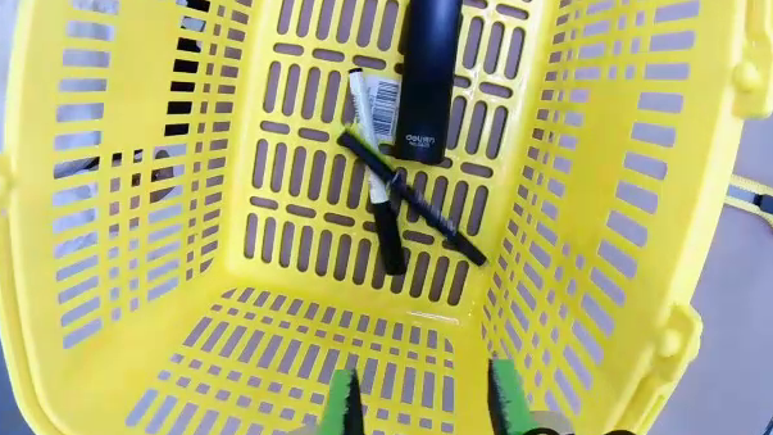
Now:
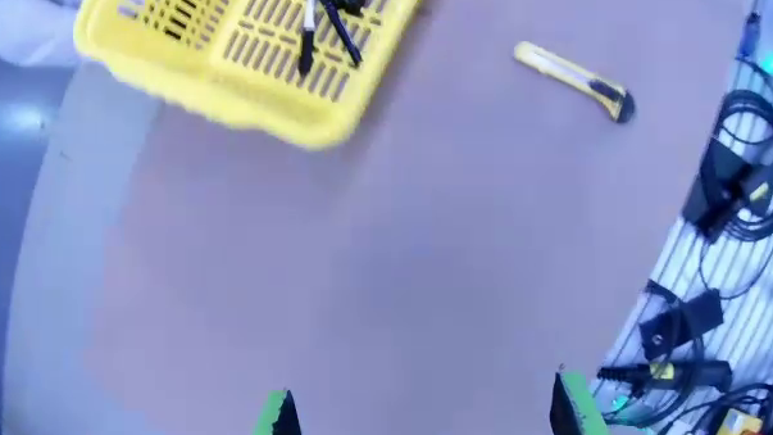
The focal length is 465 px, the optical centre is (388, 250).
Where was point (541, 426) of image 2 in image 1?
out of view
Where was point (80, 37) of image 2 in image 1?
out of view
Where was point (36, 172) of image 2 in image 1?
hidden
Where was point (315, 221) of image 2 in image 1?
hidden
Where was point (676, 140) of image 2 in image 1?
out of view
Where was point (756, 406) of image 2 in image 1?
out of view
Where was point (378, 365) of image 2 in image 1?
out of view
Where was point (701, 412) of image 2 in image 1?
out of view
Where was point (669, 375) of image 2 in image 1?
out of view
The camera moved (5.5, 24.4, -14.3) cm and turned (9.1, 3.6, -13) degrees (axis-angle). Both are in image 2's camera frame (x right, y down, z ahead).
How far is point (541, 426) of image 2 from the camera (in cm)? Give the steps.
Match in image 1: out of view, so can't triangulate
Depth by eye ≈ 49.5 cm
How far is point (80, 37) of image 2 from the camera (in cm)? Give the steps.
Match in image 1: out of view, so can't triangulate
Depth by eye ≈ 28.5 cm
